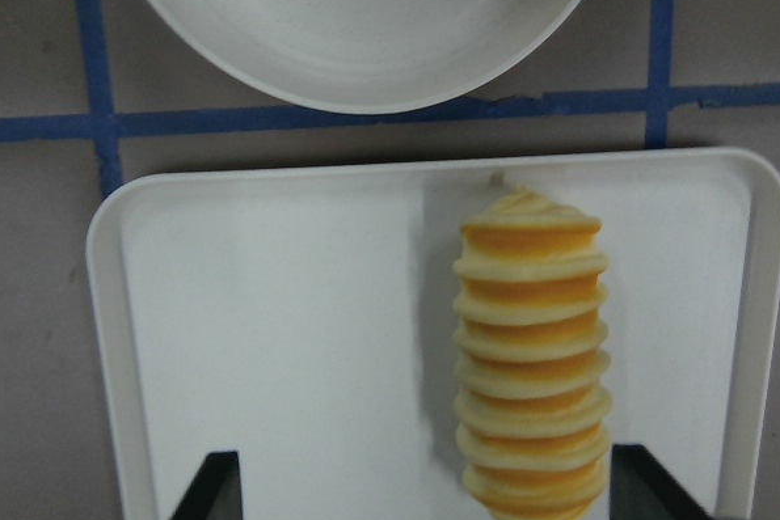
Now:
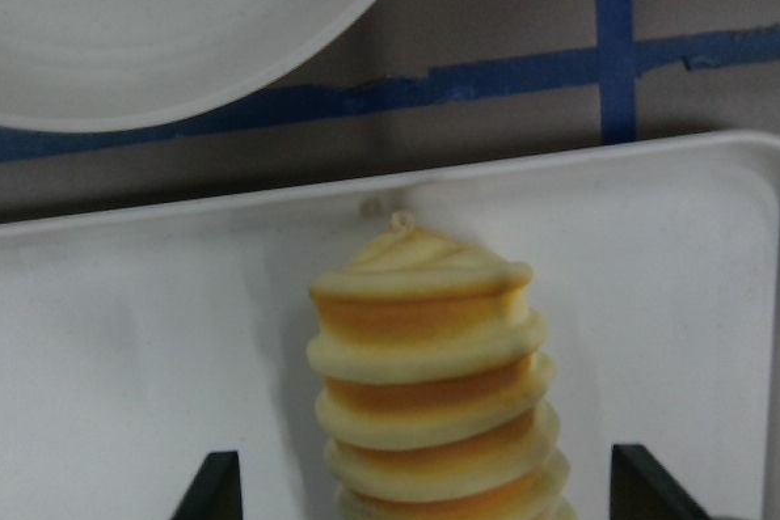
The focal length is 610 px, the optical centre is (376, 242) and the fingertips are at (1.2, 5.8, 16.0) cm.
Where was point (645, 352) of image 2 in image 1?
[660, 292]
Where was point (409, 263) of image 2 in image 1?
[532, 210]
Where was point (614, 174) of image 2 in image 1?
[650, 169]
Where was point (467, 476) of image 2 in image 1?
[558, 345]
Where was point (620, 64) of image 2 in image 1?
[660, 101]
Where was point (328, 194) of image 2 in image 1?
[476, 166]
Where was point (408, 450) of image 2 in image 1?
[524, 326]
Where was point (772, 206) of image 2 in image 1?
[746, 199]
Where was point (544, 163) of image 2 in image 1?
[610, 157]
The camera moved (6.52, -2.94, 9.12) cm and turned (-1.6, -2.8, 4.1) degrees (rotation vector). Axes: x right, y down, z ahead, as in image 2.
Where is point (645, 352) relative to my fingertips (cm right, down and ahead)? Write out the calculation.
Same point in image 1: (660, 292)
Lens distortion: small
With the camera's turn undone = (660, 292) rotated by (1.6, 2.8, -4.1) degrees = (699, 254)
Shift in y = 254 − 352 = -98 px
Pixels from centre = 254 − 242 = 12 px
Depth = (focal length × move down − pixels from centre × move ahead) / shift = (610 × (-2.94) − 12 × 9.12) / (-98) = (-1793.4 − 109.44) / (-98) = -1902.84 / (-98) = 19.4 cm
Right of the camera = (x − centre x) × depth / focal length = (645 − 376) × 19.4 / 610 = 8.6 cm
Down from the camera = (y − centre y) × depth / focal length = (352 − 242) × 19.4 / 610 = 3.5 cm
Offset = (right, down, depth) − fingertips = (8.6, 3.5, 19.4) − (1.2, 5.8, 16.0) = (7.4, -2.3, 3.4) cm
Is that point where the fingertips would close? no
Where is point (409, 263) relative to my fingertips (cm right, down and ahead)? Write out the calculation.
Same point in image 1: (532, 210)
Lens distortion: small
With the camera's turn undone = (532, 210) rotated by (1.6, 2.8, -4.1) degrees = (561, 180)
Shift in x = 561 − 409 = 152 px
Pixels from centre = 561 − 376 = 185 px
Depth = (focal length × move right − pixels from centre × move ahead) / shift = (610 × 6.52 − 185 × 9.12) / 152 = (3977.2 − 1687.2) / 152 = 2290 / 152 = 15.1 cm
Right of the camera = (x − centre x) × depth / focal length = (409 − 376) × 15.1 / 610 = 0.8 cm
Down from the camera = (y − centre y) × depth / focal length = (263 − 242) × 15.1 / 610 = 0.5 cm
Offset = (right, down, depth) − fingertips = (0.8, 0.5, 15.1) − (1.2, 5.8, 16.0) = (-0.4, -5.3, -0.9) cm
Is that point where the fingertips would close? no
